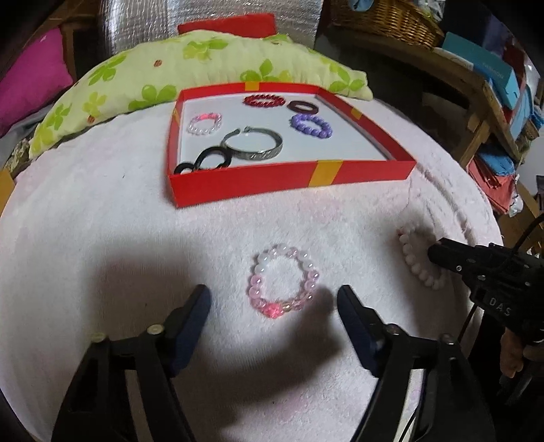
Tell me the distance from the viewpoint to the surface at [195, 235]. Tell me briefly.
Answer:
The depth is 0.144m.
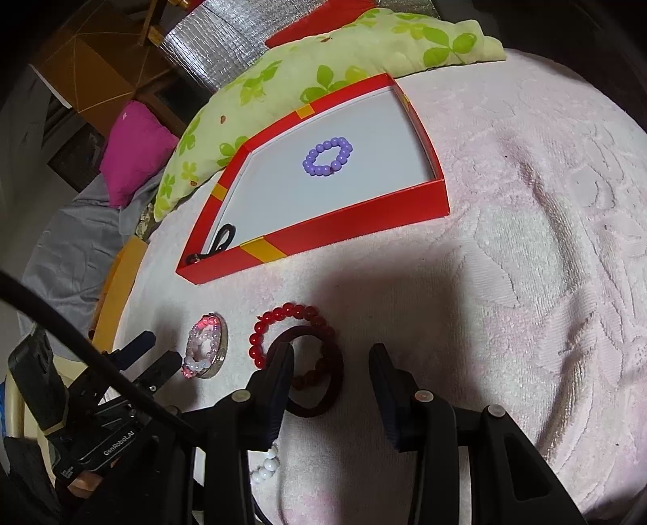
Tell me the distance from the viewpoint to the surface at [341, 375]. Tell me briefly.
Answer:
The depth is 0.129m.
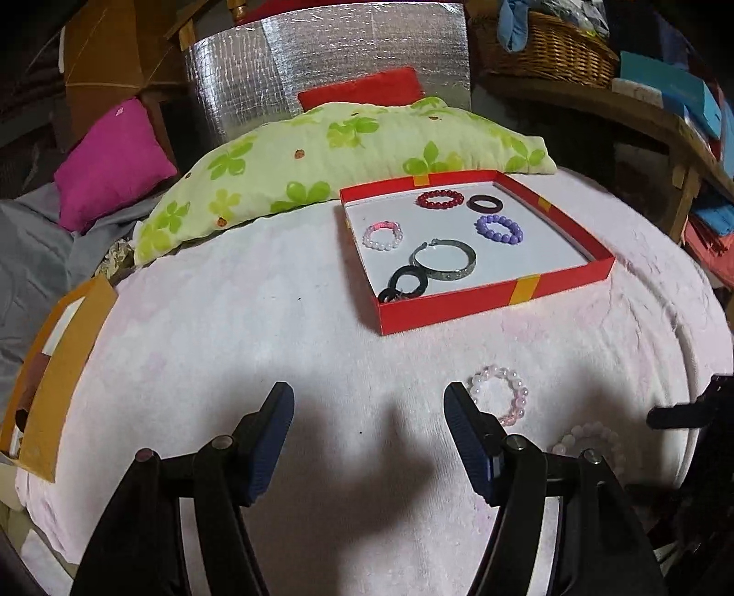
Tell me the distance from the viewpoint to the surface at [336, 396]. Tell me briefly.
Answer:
The depth is 0.190m.
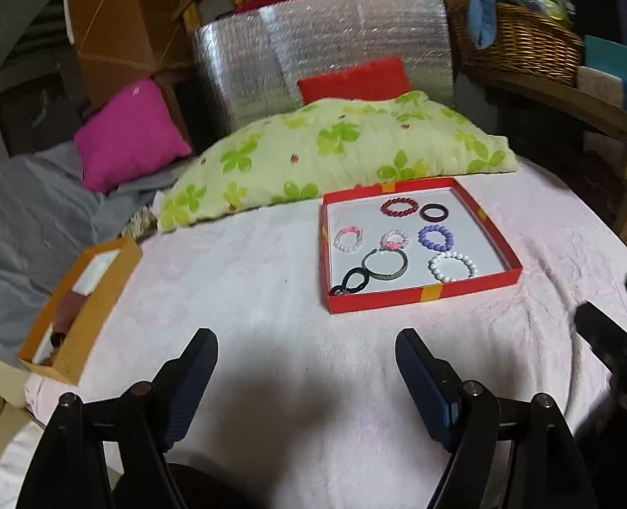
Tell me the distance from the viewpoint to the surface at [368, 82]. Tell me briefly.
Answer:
The depth is 0.875m.
